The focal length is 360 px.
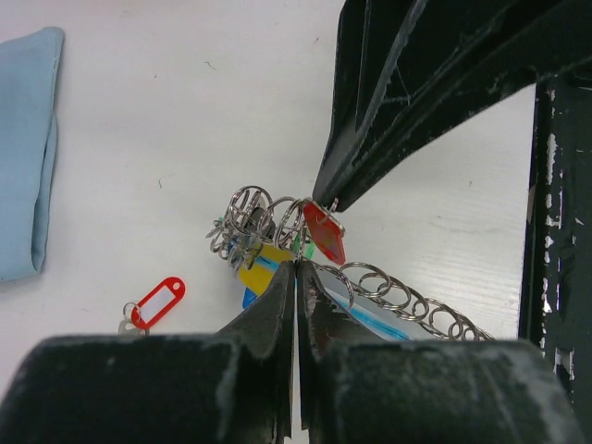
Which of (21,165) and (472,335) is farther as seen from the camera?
(21,165)

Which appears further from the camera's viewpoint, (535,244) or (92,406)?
(535,244)

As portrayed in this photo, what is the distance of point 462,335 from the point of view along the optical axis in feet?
0.825

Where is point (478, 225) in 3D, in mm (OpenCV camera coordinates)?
(137, 3, 278)

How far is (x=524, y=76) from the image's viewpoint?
0.091m

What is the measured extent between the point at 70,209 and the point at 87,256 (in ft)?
0.170

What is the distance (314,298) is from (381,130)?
54mm

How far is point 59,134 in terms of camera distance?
0.357m

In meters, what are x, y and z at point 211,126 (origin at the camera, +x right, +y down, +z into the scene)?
(-0.085, -0.089, 0.339)

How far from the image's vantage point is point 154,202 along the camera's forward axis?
1.041 feet

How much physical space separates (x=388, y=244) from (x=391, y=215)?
24 millimetres

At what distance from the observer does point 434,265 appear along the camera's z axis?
0.271 m

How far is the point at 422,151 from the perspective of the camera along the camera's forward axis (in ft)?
1.000

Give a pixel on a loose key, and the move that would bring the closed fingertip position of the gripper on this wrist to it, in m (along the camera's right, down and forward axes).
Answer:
[158,300], offset (-0.111, 0.043, 0.136)

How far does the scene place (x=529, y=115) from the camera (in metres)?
0.305

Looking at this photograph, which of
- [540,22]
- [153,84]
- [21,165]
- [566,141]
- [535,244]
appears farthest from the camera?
[153,84]

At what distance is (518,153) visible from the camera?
294 mm

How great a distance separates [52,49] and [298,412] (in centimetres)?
45.9
